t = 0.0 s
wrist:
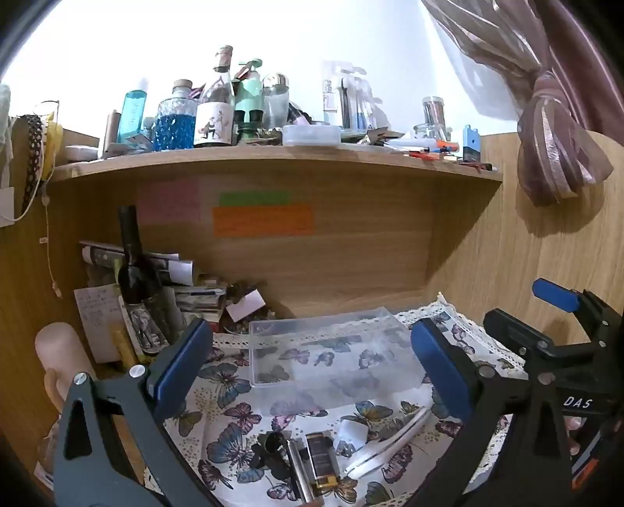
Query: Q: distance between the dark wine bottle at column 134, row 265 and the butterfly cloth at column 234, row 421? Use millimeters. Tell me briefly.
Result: Straight line: 257mm.
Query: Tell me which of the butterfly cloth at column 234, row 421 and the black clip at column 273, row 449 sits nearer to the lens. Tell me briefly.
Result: Pretty sure it's the black clip.
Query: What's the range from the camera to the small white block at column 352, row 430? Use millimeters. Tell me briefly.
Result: Close to 221mm.
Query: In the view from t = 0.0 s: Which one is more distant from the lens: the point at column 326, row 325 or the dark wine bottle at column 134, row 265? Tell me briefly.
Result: The point at column 326, row 325 is further away.
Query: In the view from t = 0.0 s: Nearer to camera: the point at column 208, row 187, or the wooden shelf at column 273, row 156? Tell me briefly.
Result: The wooden shelf at column 273, row 156, I think.
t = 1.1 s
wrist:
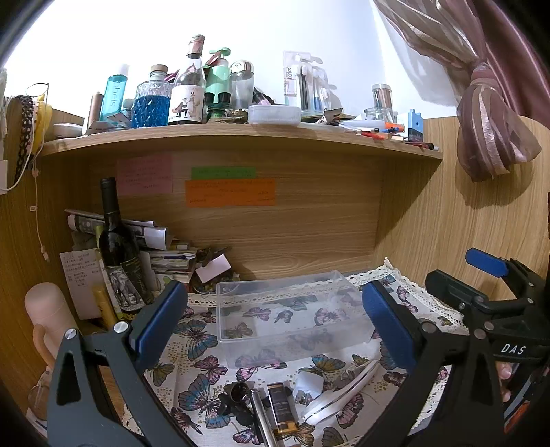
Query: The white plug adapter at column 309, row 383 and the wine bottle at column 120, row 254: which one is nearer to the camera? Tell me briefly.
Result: The white plug adapter, it seems.
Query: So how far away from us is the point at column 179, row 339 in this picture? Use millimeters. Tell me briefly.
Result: The camera is 302mm from the point at column 179, row 339.
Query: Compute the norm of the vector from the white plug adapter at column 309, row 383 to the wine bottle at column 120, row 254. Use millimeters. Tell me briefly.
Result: It comes to 329mm.
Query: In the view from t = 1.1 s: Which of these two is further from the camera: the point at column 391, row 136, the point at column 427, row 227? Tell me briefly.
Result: The more distant is the point at column 427, row 227.
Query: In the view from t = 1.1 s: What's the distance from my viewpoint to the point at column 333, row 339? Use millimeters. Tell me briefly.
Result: The camera is 290mm from the point at column 333, row 339.
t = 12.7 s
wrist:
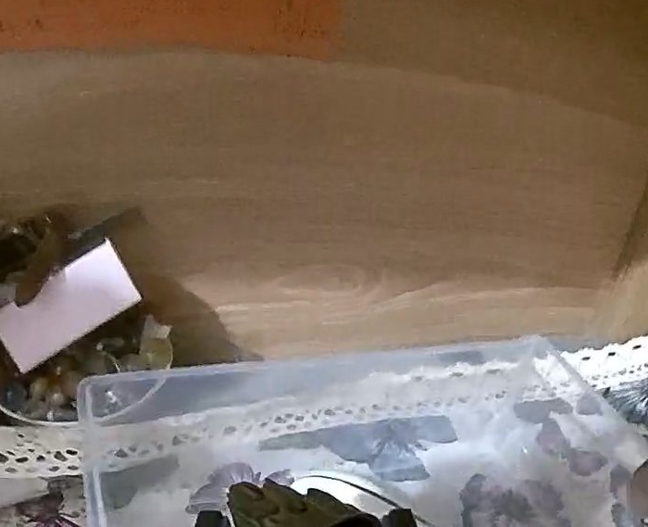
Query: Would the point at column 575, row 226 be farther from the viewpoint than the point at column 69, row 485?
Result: yes
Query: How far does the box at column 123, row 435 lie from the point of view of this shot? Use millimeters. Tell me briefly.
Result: Its depth is about 255mm.
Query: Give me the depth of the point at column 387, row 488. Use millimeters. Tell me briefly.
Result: Depth: 289mm.
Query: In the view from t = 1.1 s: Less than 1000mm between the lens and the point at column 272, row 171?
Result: yes
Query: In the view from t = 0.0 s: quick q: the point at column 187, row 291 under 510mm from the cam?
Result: yes
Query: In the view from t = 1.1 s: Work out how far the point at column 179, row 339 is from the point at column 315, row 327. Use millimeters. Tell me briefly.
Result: About 235mm.
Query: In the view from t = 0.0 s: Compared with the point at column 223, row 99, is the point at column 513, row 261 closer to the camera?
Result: no
